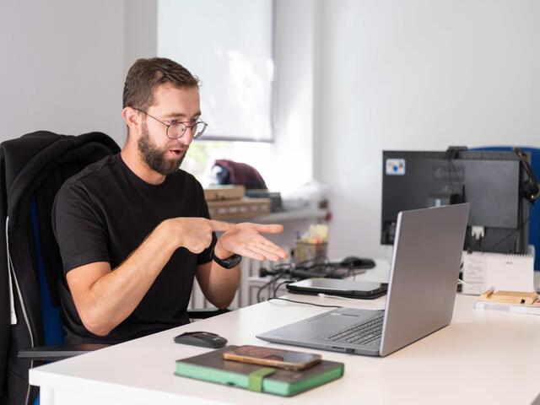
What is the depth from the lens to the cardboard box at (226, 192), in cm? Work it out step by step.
Edge pixels: (204, 194), (245, 191)
Actual span across the line of sight ≈ 21.0 cm
Apparent span = √((245 − 204)² + (194 − 191)²) = 41 px
Focal length ≈ 770 px
Depth = focal length × actual span ÷ apparent span = 770 × 21.0 ÷ 41 = 394.4 cm
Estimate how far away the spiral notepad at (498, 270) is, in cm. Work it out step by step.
Edge pixels: (461, 273), (534, 273)
Actual span across the line of sight ≈ 22.2 cm
Apparent span = 534 − 461 = 73 px
Depth = focal length × actual span ÷ apparent span = 770 × 22.2 ÷ 73 = 234.2 cm
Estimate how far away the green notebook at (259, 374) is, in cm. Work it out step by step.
Edge pixels: (181, 358), (333, 381)
Actual span across the line of sight ≈ 25.8 cm
Apparent span = √((333 − 181)² + (381 − 358)²) = 154 px
Depth = focal length × actual span ÷ apparent span = 770 × 25.8 ÷ 154 = 129.0 cm
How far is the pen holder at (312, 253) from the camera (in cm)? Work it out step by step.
Edge pixels: (292, 251), (327, 253)
Actual span across the line of sight ≈ 13.2 cm
Apparent span = √((327 − 292)² + (253 − 251)²) = 35 px
Depth = focal length × actual span ÷ apparent span = 770 × 13.2 ÷ 35 = 290.4 cm
